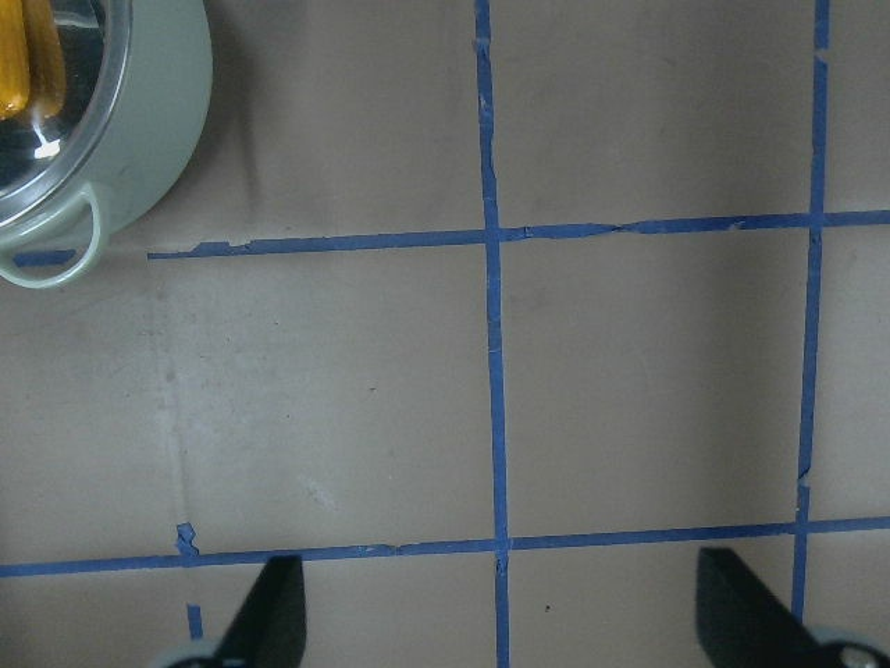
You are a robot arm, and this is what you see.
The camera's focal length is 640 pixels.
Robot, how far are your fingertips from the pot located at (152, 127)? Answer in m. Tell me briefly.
From the fingertips, the distance to the pot located at (152, 127) comes to 0.321 meters.

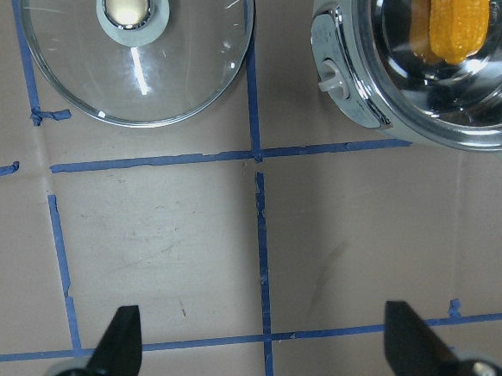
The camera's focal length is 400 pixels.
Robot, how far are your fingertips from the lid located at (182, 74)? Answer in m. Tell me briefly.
From the fingertips, the distance to the lid located at (182, 74) comes to 0.325 meters.

